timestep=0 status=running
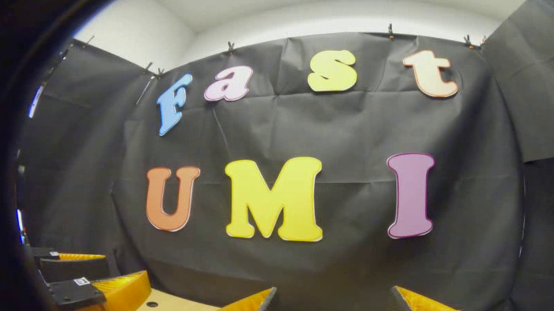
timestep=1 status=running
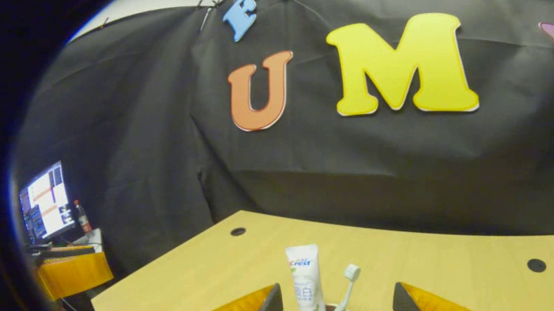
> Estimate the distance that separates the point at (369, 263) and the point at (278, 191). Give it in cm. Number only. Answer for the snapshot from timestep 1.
47.5
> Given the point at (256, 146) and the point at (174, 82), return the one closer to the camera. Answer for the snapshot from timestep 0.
point at (256, 146)
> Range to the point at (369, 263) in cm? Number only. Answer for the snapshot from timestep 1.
36.2
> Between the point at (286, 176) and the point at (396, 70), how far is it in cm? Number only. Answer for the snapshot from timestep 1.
51.8
